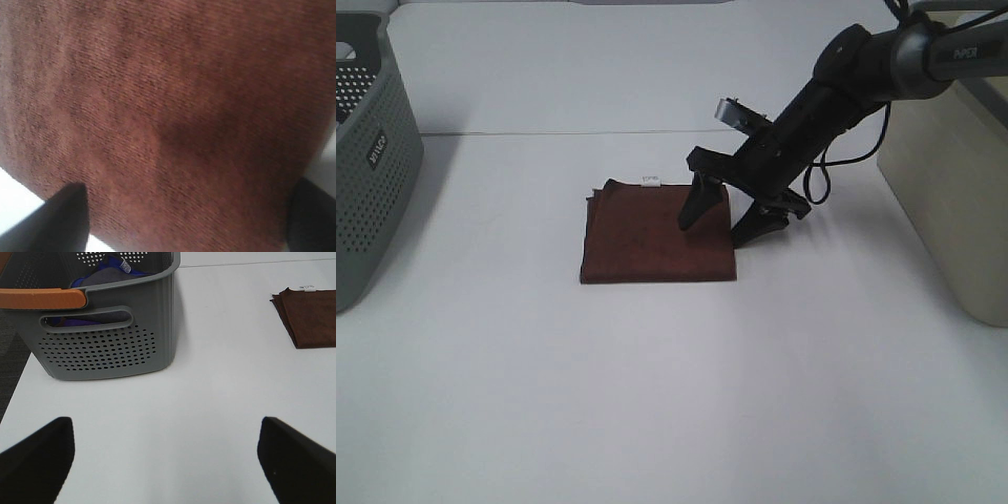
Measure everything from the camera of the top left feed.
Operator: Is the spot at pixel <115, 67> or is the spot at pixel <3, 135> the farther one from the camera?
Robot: The spot at pixel <3, 135>.
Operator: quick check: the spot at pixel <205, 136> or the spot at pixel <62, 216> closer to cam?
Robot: The spot at pixel <62, 216>.
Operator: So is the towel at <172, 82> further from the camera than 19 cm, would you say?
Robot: No.
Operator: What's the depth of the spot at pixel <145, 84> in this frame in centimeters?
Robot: 13.9 cm.
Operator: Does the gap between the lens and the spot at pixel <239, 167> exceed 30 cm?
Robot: No.
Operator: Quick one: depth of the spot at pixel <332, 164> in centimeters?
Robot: 11.4 cm.
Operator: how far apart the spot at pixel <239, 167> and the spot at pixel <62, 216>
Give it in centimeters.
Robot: 5.9 cm.
